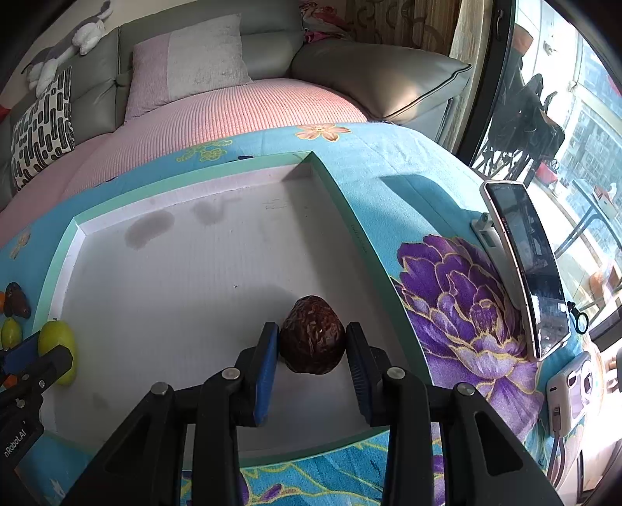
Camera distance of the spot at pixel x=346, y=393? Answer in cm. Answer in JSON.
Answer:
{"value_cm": 12.0}
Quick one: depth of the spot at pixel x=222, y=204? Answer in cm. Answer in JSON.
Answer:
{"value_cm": 20.9}
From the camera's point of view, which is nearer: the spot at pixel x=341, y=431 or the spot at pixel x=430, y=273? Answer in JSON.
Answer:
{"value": "spot at pixel x=341, y=431"}
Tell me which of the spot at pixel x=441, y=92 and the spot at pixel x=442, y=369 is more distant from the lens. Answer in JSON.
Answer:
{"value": "spot at pixel x=441, y=92"}
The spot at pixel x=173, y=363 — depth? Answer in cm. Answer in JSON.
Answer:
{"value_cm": 12.4}
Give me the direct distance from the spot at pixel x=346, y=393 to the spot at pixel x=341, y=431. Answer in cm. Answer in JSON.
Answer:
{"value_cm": 2.3}
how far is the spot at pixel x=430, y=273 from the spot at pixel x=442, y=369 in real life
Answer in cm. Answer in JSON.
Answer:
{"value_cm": 7.3}
